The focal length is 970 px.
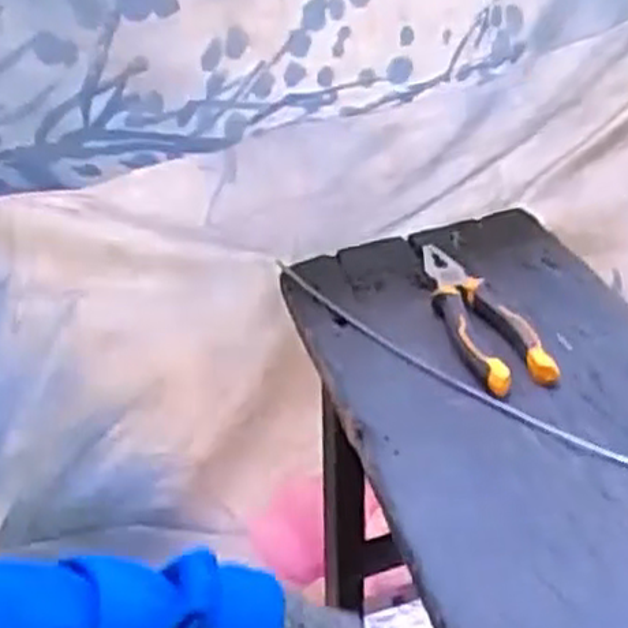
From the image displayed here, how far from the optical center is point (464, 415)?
0.699 m

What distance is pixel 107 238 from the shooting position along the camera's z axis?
735 mm

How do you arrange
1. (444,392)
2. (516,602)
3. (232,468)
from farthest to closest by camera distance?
(232,468) → (444,392) → (516,602)

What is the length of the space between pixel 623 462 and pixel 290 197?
1.147 ft

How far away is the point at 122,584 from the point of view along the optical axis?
424 millimetres

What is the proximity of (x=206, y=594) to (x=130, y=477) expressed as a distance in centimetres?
47.2

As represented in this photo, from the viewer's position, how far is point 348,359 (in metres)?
0.776

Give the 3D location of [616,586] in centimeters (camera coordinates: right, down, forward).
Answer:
(17.4, 15.6, 56.1)

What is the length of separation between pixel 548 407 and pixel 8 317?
1.289ft

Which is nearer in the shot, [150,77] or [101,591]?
[101,591]

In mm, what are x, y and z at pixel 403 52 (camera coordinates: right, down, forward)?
(68, -201, 730)

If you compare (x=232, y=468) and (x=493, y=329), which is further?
(x=232, y=468)

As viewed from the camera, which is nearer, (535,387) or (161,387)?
(535,387)

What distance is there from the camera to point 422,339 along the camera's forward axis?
0.772 metres

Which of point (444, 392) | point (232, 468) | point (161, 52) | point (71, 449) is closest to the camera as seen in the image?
point (161, 52)

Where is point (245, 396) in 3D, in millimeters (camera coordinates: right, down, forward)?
(-62, 74, 905)

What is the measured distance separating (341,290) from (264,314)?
0.082 meters

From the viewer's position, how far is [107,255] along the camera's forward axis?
2.450 feet

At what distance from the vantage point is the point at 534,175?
0.909 meters

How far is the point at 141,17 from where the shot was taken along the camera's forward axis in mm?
631

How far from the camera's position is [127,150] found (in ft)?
2.253

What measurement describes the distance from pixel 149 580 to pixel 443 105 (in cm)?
47.9

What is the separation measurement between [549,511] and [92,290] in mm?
373
